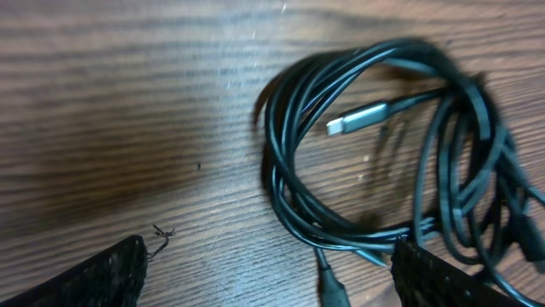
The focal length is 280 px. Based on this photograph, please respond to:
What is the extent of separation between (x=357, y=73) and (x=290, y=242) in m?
0.090

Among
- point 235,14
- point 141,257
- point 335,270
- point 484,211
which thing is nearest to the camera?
point 141,257

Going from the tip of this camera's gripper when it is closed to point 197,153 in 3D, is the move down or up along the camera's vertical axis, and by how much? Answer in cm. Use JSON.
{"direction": "up", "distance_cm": 3.4}

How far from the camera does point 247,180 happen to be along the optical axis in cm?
13.5

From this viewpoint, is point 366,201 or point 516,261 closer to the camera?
point 366,201

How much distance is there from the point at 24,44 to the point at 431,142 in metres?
0.172

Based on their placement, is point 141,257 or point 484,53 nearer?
point 141,257

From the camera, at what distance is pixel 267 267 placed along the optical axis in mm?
144

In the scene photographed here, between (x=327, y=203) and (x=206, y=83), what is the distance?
0.087 m

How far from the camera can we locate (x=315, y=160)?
144 mm

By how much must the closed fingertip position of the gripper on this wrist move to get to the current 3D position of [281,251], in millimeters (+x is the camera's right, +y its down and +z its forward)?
(5, 18, 50)

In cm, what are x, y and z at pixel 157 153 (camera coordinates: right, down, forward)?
(-5.1, 0.0, 12.2)

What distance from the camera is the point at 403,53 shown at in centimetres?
12.5

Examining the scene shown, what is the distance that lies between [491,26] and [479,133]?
91mm

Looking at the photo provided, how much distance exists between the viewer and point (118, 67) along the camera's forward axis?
11.4 cm

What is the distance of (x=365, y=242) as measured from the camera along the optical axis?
134 millimetres

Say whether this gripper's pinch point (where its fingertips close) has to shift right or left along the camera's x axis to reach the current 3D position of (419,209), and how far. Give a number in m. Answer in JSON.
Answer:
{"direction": "right", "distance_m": 0.068}

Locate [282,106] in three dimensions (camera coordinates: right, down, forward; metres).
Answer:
(0.004, -0.021, 0.121)

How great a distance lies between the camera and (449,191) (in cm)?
12.4

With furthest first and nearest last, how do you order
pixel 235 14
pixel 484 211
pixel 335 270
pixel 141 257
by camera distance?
pixel 484 211 > pixel 335 270 > pixel 235 14 > pixel 141 257

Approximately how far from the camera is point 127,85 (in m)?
0.115

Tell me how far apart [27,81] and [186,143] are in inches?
2.49

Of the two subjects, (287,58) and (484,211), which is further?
(484,211)

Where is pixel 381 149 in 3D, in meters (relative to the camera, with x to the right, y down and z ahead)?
(0.061, -0.002, 0.156)

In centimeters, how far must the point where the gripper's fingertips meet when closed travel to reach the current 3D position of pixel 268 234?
4.7

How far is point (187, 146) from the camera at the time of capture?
125 mm
